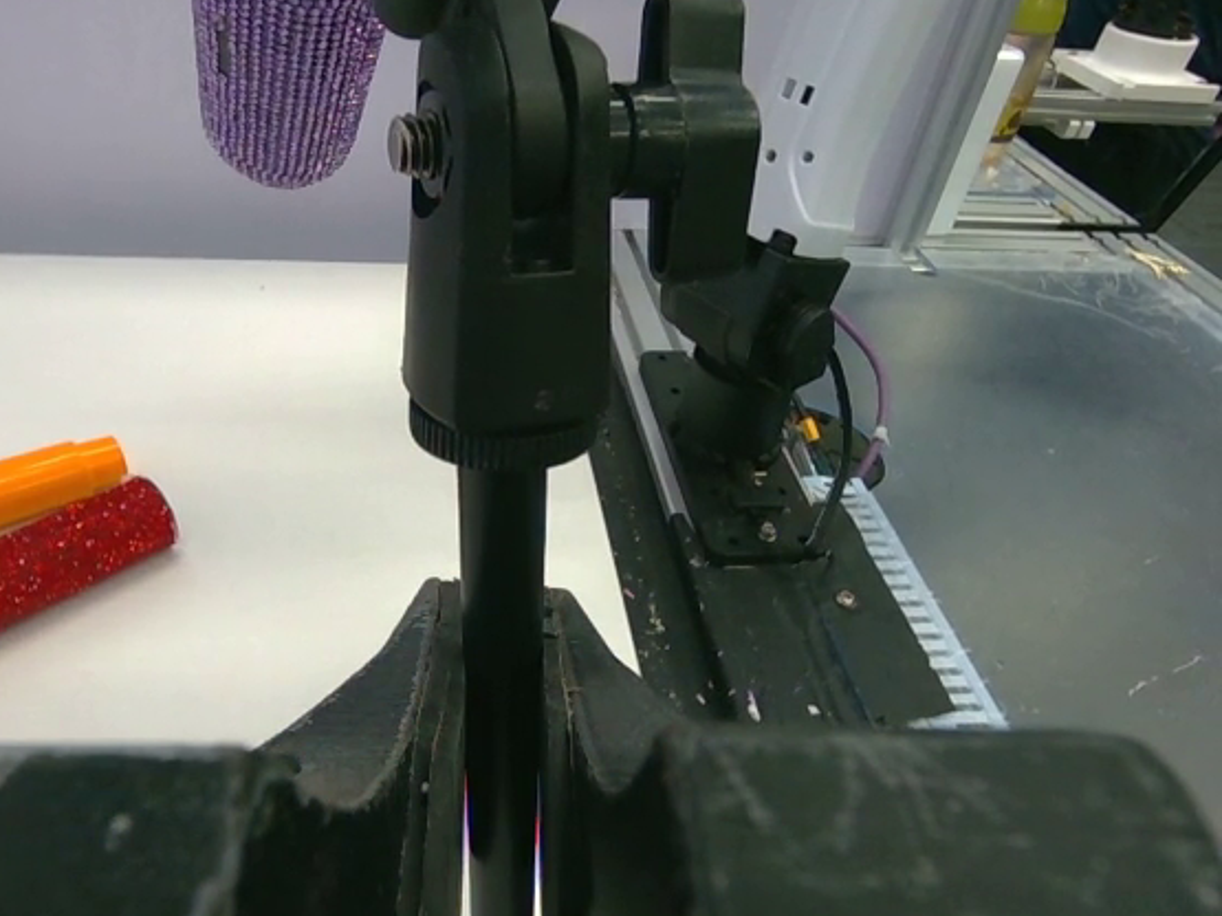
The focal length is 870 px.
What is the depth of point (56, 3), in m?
0.611
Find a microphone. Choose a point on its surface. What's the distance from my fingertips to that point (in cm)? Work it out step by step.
Where the fingertips would meet: at (499, 601), depth ≈ 14.9 cm
Microphone: at (289, 34), depth ≈ 15.6 cm
Forward = object depth - fingertip depth = 15.6 - 14.9 = 0.7 cm
Right of the fingertips ≈ -3.9 cm
Down from the fingertips ≈ -10.2 cm
Distance = √(forward² + right² + down²) = √(0.7² + (-3.9)² + (-10.2)²) = 10.9 cm
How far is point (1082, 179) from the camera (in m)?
1.241
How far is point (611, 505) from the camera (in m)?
0.509
